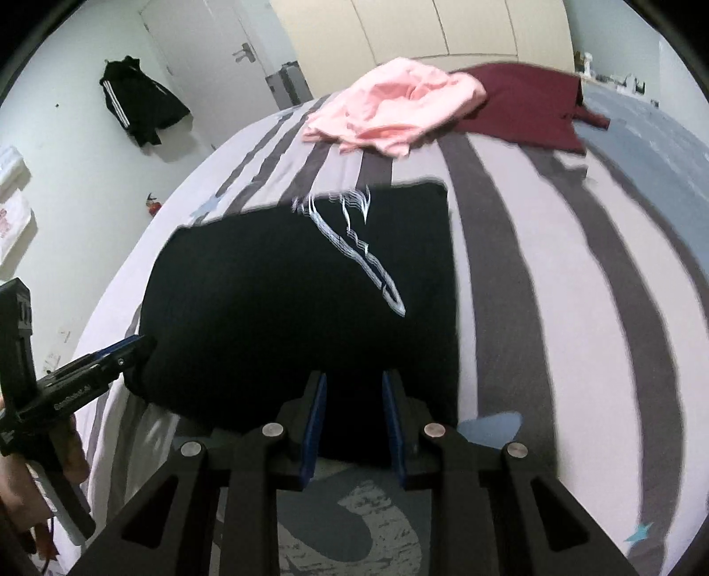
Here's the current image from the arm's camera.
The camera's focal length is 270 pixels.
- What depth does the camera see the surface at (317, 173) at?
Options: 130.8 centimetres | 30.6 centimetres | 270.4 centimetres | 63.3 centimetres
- 30.6 centimetres
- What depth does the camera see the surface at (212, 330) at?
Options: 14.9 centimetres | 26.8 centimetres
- 14.9 centimetres
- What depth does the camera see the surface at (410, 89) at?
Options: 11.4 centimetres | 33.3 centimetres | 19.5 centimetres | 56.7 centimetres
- 33.3 centimetres
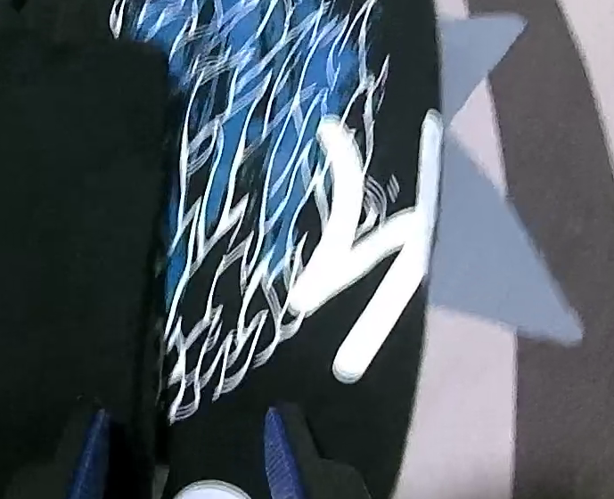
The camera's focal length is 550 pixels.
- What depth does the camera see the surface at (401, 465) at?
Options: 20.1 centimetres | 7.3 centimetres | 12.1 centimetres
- 12.1 centimetres
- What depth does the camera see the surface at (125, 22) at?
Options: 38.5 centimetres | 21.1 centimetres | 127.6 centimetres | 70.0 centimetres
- 21.1 centimetres
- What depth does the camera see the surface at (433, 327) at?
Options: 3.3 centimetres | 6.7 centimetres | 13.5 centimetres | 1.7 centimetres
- 13.5 centimetres
